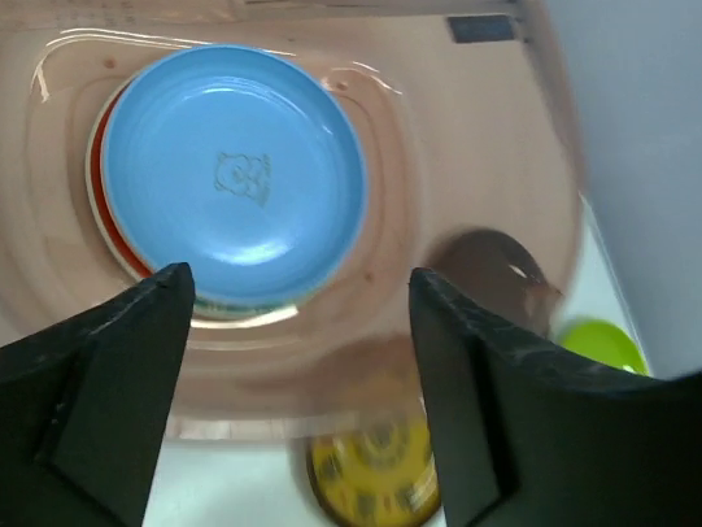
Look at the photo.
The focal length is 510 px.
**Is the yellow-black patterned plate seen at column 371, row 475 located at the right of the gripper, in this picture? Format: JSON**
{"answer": true}

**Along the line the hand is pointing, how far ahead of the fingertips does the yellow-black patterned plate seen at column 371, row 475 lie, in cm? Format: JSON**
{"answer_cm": 1.8}

